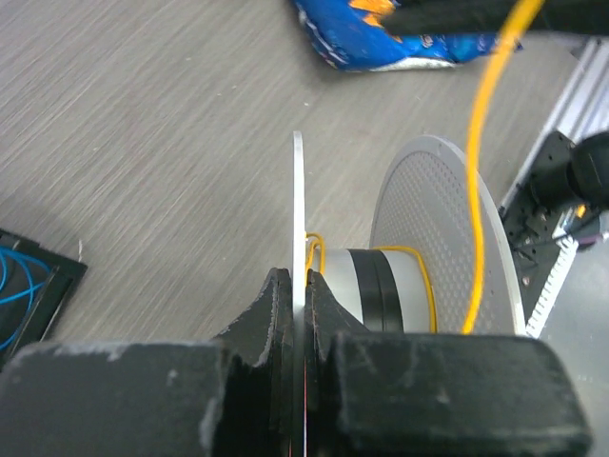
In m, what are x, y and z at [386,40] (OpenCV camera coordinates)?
(0.105, -0.245, 0.479)

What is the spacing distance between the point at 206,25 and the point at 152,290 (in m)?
0.332

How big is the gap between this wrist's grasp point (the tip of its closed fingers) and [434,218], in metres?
0.067

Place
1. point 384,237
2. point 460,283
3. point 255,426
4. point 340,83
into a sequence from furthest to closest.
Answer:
point 340,83 > point 384,237 > point 460,283 > point 255,426

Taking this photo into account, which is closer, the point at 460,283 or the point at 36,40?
the point at 460,283

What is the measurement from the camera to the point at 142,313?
1.263 feet

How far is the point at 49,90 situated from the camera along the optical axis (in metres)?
0.409

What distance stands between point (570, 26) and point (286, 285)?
97 mm

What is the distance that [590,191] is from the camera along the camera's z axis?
16.24 inches

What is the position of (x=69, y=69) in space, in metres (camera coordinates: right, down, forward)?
(-0.267, -0.182, 0.418)

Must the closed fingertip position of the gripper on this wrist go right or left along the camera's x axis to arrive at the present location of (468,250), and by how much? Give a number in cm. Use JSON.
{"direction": "right", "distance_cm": 6.3}

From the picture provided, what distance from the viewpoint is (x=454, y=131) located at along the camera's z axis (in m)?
0.516

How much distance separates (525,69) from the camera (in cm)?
57.0

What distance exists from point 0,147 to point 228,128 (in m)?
0.238

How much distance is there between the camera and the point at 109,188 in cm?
40.2

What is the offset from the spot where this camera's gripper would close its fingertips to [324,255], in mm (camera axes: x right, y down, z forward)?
(12, -6, 29)

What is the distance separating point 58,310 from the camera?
342 mm

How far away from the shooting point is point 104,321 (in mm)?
376

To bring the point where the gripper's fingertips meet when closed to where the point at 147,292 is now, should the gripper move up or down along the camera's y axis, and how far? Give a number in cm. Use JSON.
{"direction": "down", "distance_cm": 4.7}

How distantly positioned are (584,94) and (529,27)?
25.85 inches

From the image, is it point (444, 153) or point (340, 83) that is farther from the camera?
point (340, 83)

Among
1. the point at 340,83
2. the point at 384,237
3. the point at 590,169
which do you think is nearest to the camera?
the point at 384,237

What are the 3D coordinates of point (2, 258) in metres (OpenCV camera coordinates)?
(-0.293, 0.027, 0.357)

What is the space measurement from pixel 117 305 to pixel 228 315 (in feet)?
0.373

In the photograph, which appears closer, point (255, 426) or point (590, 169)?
point (255, 426)

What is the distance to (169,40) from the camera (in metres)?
0.451
